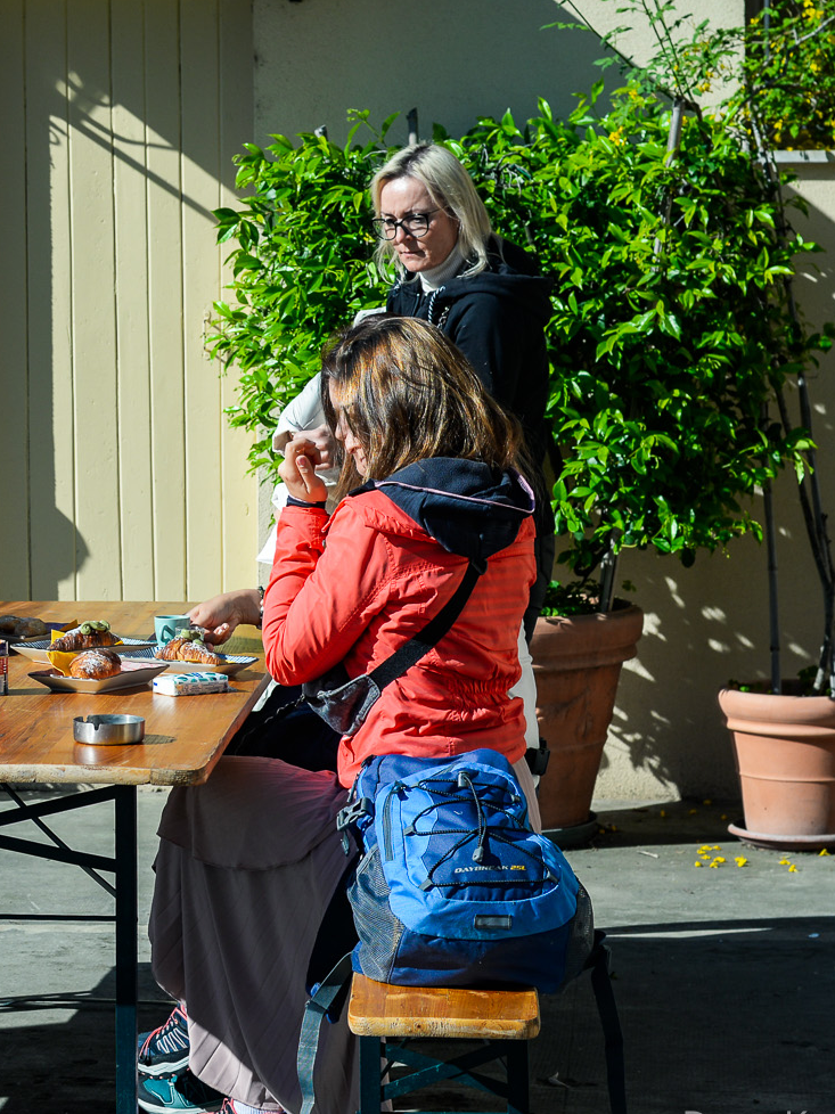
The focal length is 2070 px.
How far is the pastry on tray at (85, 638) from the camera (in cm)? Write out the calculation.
Opposite edges: (48, 647), (119, 637)
Physical span ≈ 14.9 cm
Span in the image = √((119 − 48)² + (647 − 637)²) = 72 px
Distance from the camera = focal length × physical span ÷ span in the image = 2070 × 14.9 ÷ 72 = 428.4 cm
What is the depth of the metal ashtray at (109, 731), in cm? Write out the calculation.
Opposite edges: (73, 729), (143, 729)
Physical span ≈ 11.5 cm
Span in the image = 143 − 73 = 70 px
Distance from the camera = focal length × physical span ÷ span in the image = 2070 × 11.5 ÷ 70 = 340.1 cm
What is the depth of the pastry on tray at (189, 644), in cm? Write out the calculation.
Opposite edges: (154, 653), (222, 657)
Physical span ≈ 13.7 cm
Span in the image = √((222 − 154)² + (657 − 653)²) = 68 px
Distance from the camera = focal length × physical span ÷ span in the image = 2070 × 13.7 ÷ 68 = 417.0 cm
